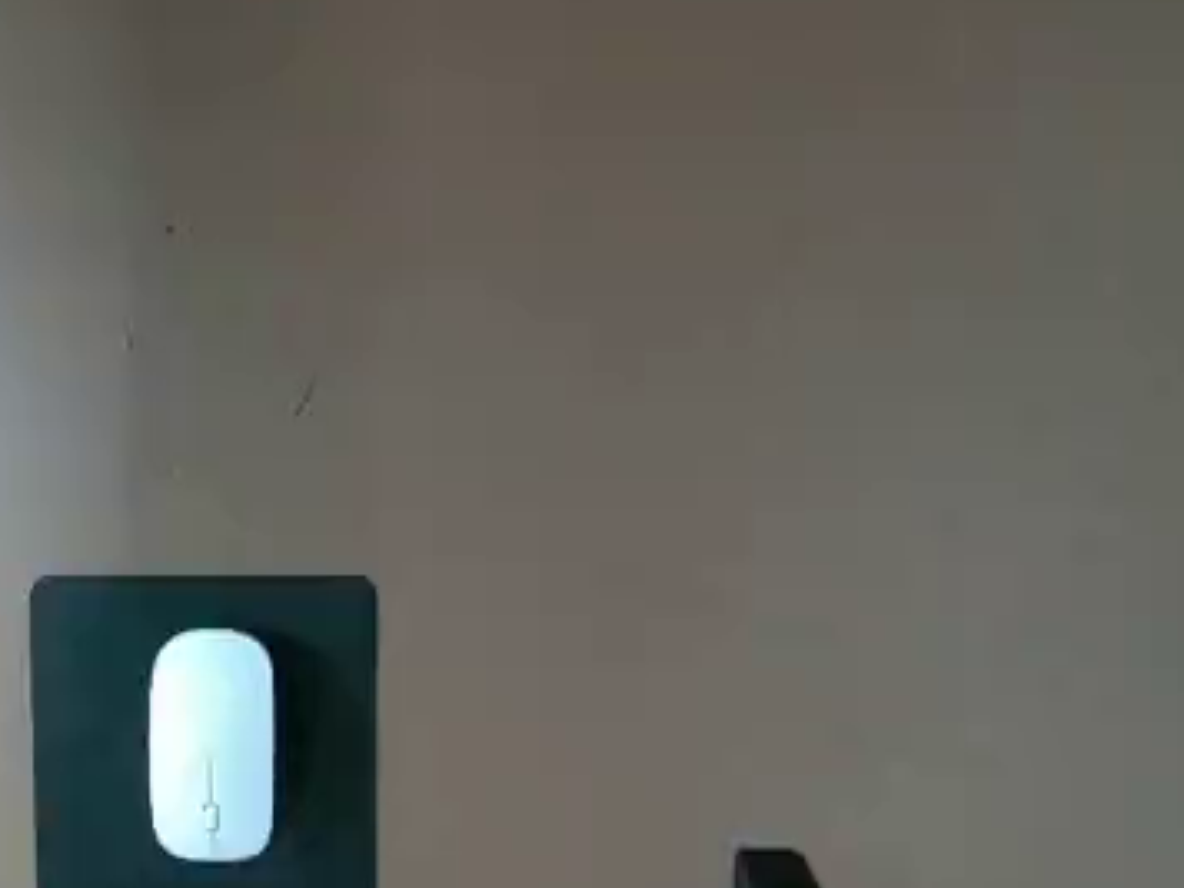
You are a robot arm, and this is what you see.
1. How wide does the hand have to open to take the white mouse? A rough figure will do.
About 6 centimetres.
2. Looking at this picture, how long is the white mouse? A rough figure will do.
Somewhere around 11 centimetres.
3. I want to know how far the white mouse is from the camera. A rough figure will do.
Roughly 58 centimetres.
